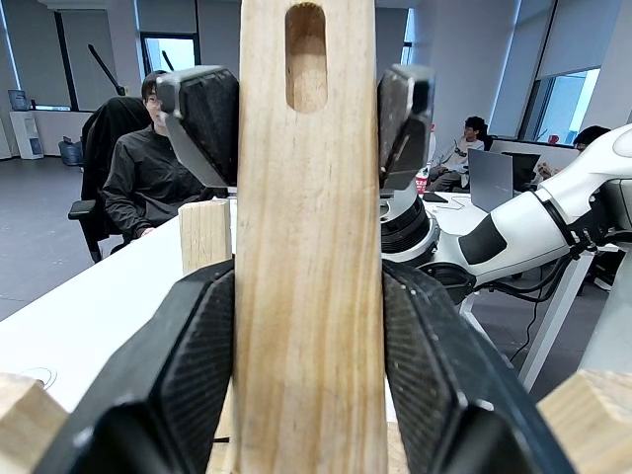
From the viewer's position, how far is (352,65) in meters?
0.083

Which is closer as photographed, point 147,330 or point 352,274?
point 147,330

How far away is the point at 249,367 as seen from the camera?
0.077 m

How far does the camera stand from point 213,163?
8.1 centimetres

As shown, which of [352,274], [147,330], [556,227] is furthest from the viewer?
[556,227]

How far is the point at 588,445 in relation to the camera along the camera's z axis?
0.087m

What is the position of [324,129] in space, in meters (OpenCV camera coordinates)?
(0.003, -0.034, 0.084)

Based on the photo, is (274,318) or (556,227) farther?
(556,227)

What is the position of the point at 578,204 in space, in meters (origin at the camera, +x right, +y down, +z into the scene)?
(0.229, -0.041, 0.261)

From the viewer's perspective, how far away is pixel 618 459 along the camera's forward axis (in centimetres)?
8.0

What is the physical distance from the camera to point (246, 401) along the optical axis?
3.01 inches

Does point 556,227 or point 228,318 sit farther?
point 556,227

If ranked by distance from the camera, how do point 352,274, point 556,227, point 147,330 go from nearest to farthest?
1. point 147,330
2. point 352,274
3. point 556,227

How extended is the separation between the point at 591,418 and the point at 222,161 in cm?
13.1

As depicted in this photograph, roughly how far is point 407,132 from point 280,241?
45 millimetres

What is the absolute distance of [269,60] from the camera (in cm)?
8.1

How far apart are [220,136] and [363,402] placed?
0.265ft

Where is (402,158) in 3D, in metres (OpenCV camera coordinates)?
(0.024, -0.026, 0.082)

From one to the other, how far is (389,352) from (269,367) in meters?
0.031

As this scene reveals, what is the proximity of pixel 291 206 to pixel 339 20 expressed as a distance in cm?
5.5

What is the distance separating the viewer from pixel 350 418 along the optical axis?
0.078 metres

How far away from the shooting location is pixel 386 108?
0.083m
